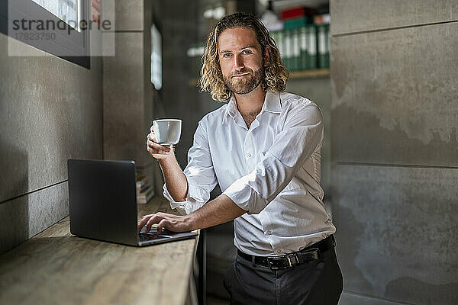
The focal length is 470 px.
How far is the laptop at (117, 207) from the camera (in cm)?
124.7
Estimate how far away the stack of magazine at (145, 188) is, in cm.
208.0
